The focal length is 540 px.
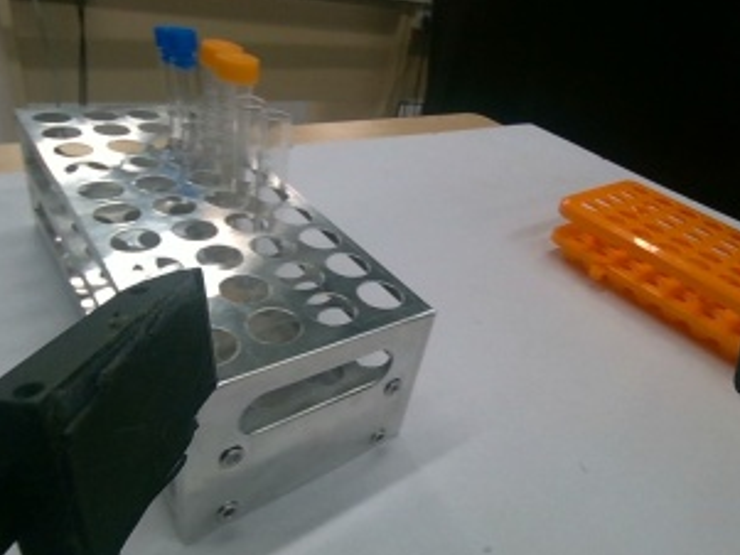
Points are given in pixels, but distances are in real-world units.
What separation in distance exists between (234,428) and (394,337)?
6.6 centimetres

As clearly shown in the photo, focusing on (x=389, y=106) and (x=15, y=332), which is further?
(x=389, y=106)

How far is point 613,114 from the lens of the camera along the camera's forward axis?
1287 millimetres

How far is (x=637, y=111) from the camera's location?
1232mm

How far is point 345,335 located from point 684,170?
1.241m

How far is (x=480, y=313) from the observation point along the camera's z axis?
34.5cm

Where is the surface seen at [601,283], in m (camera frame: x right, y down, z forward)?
(0.180, 0.005, 0.401)

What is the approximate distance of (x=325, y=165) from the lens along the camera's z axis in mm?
502

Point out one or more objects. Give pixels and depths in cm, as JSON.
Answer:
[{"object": "orange rack", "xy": [687, 259], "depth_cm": 35.2}, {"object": "metal rack", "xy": [217, 263], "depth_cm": 21.7}]

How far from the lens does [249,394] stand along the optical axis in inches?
6.91

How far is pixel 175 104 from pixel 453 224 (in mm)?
229

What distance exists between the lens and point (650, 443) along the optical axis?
270 mm

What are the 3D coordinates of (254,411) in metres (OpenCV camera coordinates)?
(-0.040, 0.047, 0.190)

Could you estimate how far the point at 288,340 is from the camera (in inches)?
7.35

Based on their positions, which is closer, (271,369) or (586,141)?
(271,369)

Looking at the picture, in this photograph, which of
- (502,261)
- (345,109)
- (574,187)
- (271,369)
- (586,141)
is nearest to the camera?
(271,369)

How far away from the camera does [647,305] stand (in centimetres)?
38.0

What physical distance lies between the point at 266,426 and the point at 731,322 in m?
0.312
